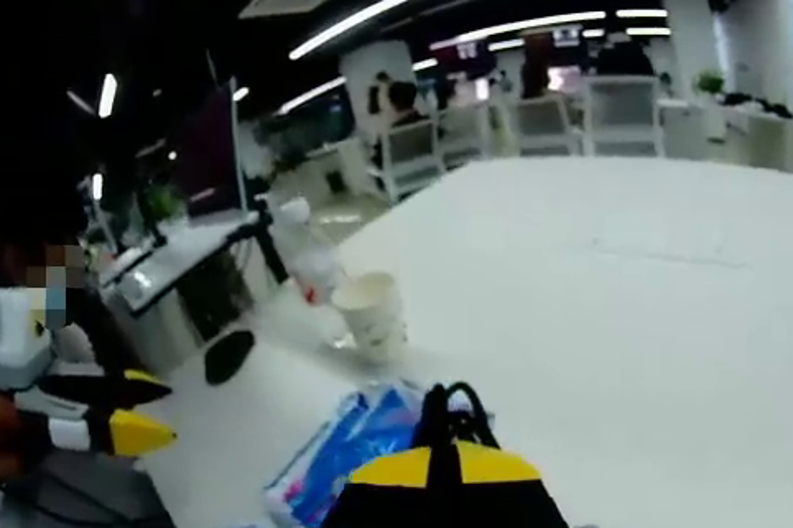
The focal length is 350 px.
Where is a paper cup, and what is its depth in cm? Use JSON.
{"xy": [367, 300], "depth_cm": 34.9}
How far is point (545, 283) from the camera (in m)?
0.42
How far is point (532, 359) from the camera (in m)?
0.32
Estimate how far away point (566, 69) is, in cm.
260.4
